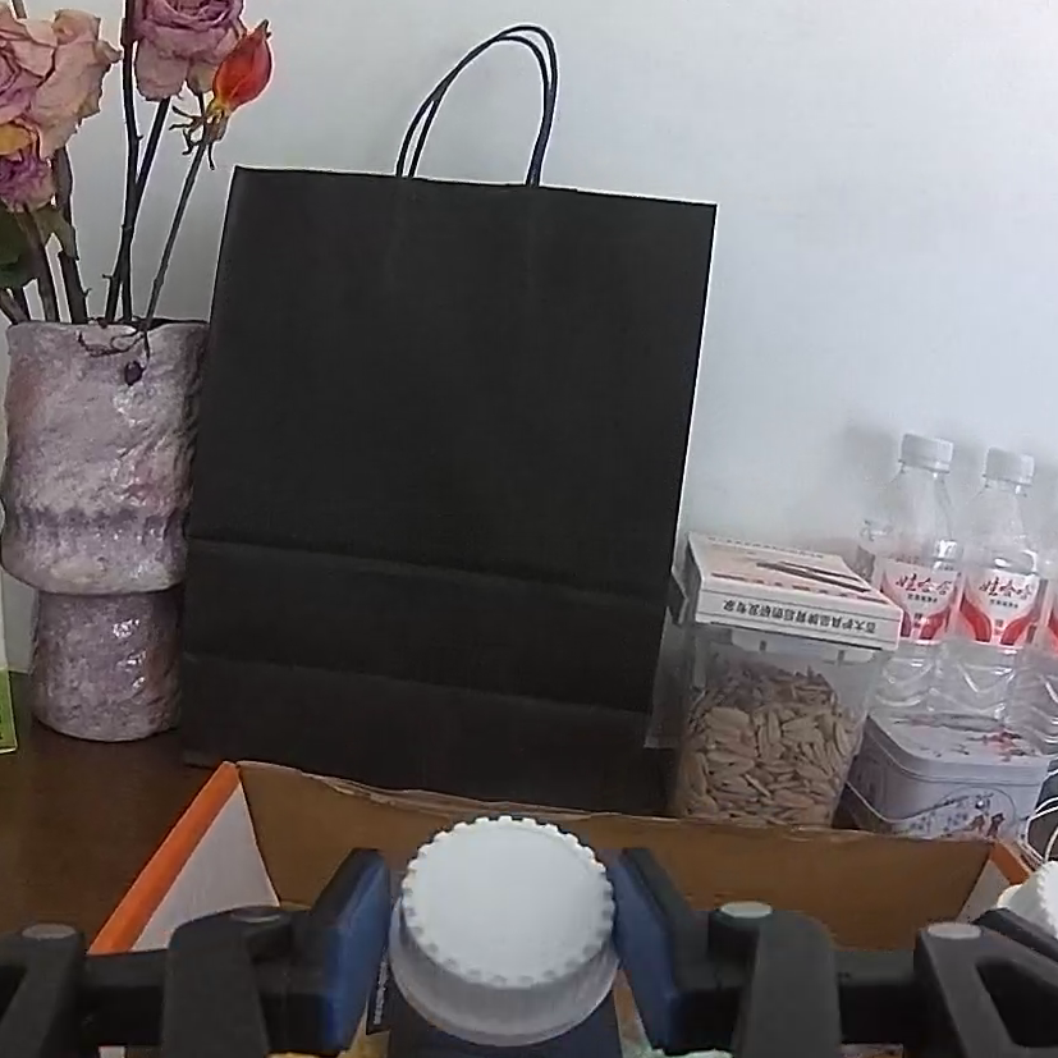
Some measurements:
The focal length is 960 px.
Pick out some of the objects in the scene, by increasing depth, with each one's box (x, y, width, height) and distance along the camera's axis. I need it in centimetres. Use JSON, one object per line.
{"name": "black paper bag", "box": [183, 27, 531, 776], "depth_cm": 47.5}
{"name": "clear plastic water bottle", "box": [930, 449, 111, 276], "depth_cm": 54.4}
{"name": "clear plastic water bottle", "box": [853, 434, 108, 282], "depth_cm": 55.4}

